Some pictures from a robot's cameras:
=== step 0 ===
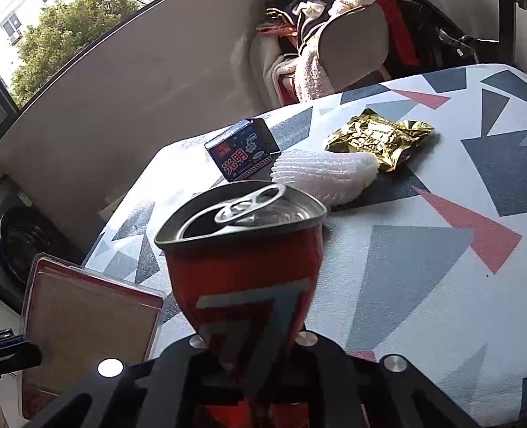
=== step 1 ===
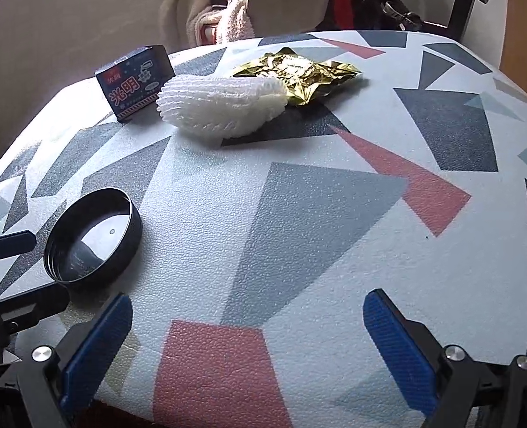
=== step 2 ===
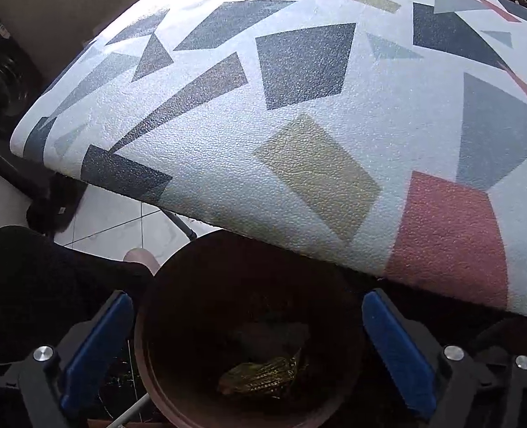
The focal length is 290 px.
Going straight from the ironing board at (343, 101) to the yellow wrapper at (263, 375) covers 37 centimeters.
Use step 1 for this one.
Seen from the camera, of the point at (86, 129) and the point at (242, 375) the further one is the point at (86, 129).
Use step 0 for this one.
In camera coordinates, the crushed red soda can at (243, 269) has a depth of 7 centimeters.
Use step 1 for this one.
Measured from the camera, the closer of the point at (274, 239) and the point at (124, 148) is the point at (274, 239).
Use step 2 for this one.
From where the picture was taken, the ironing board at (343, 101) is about 20 centimeters away.
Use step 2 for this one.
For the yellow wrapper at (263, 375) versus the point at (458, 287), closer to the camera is the point at (458, 287).
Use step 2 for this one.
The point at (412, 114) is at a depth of 18 centimeters.
